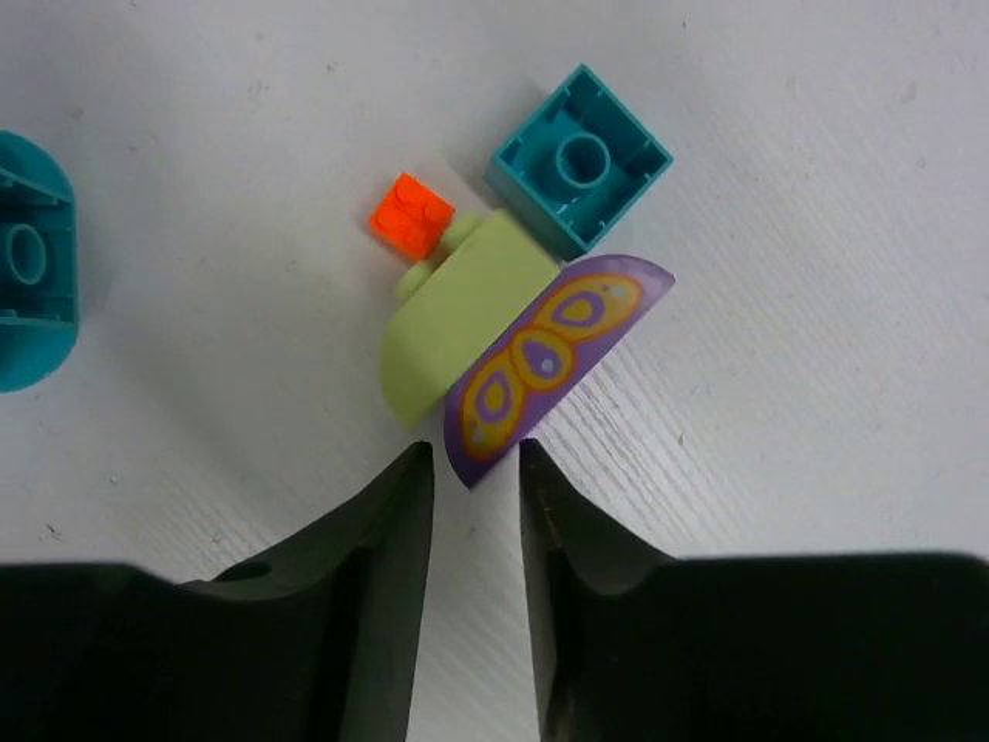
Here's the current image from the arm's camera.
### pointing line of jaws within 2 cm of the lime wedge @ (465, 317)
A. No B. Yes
A.

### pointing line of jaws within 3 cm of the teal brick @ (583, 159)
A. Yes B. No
B.

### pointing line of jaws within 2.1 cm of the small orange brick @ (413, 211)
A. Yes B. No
B.

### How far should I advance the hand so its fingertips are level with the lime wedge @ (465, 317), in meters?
0.009 m.

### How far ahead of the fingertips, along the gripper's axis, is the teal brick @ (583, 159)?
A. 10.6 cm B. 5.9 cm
B.

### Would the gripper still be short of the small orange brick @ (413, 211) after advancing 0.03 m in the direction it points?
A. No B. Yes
B.

